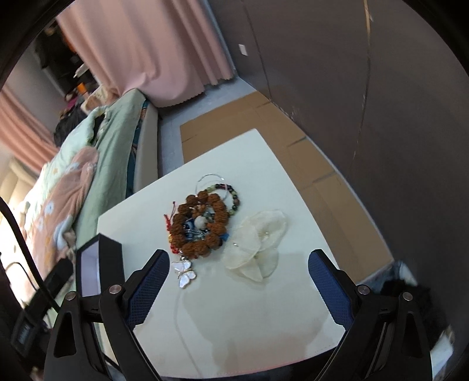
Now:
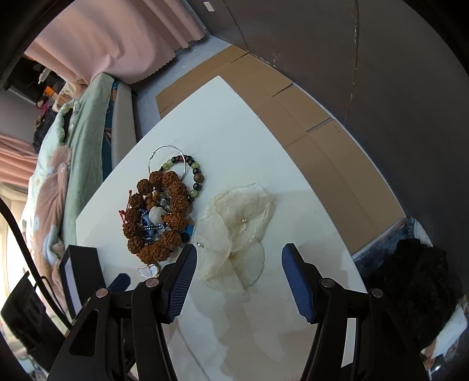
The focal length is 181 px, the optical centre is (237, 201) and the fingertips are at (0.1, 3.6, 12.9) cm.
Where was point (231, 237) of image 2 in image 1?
[259, 242]
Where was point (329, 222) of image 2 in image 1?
[327, 247]
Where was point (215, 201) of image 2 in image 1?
[249, 218]
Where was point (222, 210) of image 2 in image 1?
[254, 224]
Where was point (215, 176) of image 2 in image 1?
[248, 202]
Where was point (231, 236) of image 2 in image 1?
[260, 241]
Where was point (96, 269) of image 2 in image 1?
[118, 261]
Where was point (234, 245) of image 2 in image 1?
[259, 248]
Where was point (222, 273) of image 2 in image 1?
[250, 264]
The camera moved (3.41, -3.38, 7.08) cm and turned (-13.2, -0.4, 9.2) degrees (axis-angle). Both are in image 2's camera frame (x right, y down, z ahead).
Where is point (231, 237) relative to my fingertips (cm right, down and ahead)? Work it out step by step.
In image 1: (259, 242)
Lens distortion: small
Without the rotation = (259, 242) rotated by (13.2, 0.4, -9.2) degrees = (263, 196)
Disparity in y = 196 − 237 = -41 px
Pixels from centre = 196 − 201 = -5 px
Depth = (focal length × move down − pixels from centre × move ahead) ÷ disparity = (181 × (-3.38) − (-5) × 7.08) ÷ (-41) = (-611.78 − (-35.4)) ÷ (-41) = -576.38 ÷ (-41) = 14.1 cm
Right of the camera = (x − centre x) × depth ÷ focal length = (231 − 237) × 14.1 ÷ 181 = -0.5 cm
Down from the camera = (y − centre y) × depth ÷ focal length = (237 − 201) × 14.1 ÷ 181 = 2.8 cm
Offset = (right, down, depth) − fingertips = (-0.5, 2.8, 14.1) − (0.1, 3.6, 12.9) = (-0.6, -0.8, 1.2) cm
Between the fingers? maybe
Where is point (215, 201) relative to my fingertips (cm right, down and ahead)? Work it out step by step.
In image 1: (249, 218)
Lens distortion: small
Without the rotation = (249, 218) rotated by (13.2, 0.4, -9.2) degrees = (250, 174)
Disparity in x = 250 − 215 = 35 px
Pixels from centre = 250 − 237 = 13 px
Depth = (focal length × move right − pixels from centre × move ahead) ÷ disparity = (181 × 3.41 − 13 × 7.08) ÷ 35 = (617.21 − 92.04) ÷ 35 = 525.17 ÷ 35 = 15.0 cm
Right of the camera = (x − centre x) × depth ÷ focal length = (215 − 237) × 15.0 ÷ 181 = -1.8 cm
Down from the camera = (y − centre y) × depth ÷ focal length = (201 − 201) × 15.0 ÷ 181 = 0.0 cm
Offset = (right, down, depth) − fingertips = (-1.8, 0.0, 15.0) − (0.1, 3.6, 12.9) = (-1.9, -3.6, 2.1) cm
Between the fingers? no
